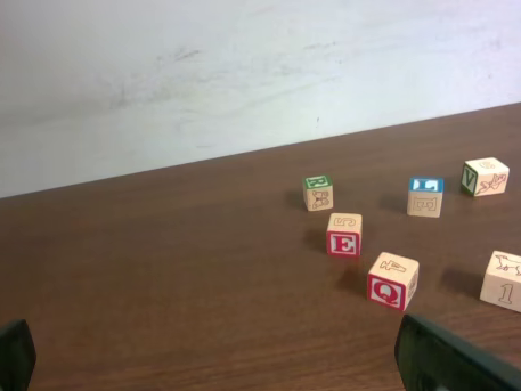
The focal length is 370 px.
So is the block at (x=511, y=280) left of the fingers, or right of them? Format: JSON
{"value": "right"}
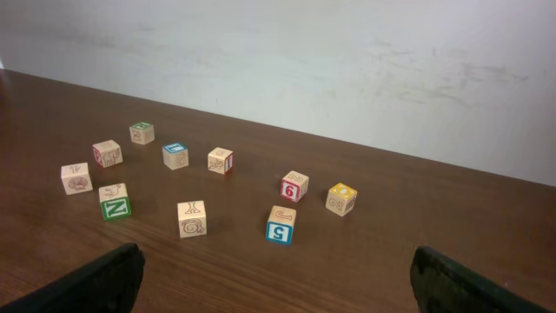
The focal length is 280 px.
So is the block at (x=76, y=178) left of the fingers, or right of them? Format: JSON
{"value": "left"}
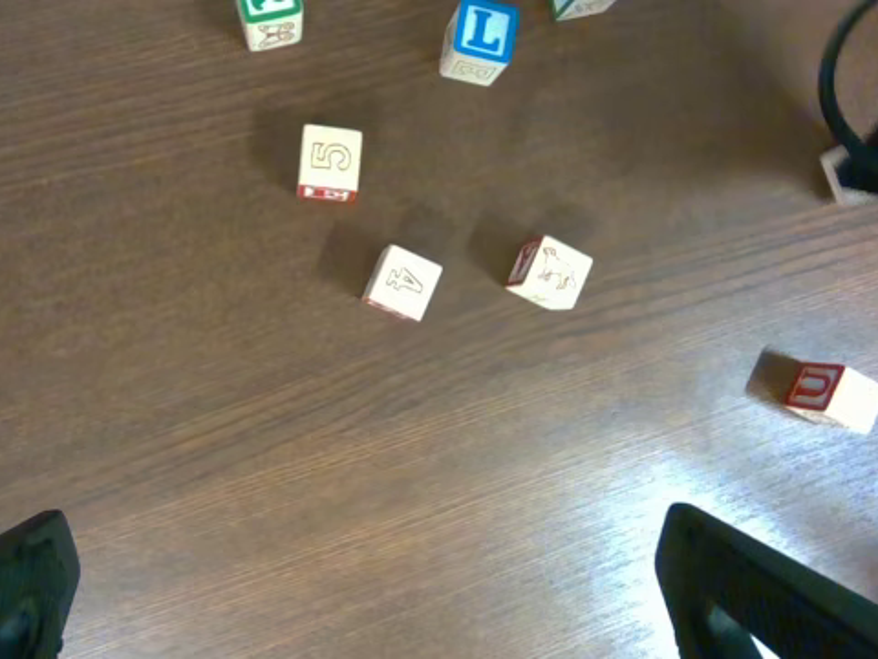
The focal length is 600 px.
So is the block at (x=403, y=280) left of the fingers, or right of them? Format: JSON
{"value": "right"}
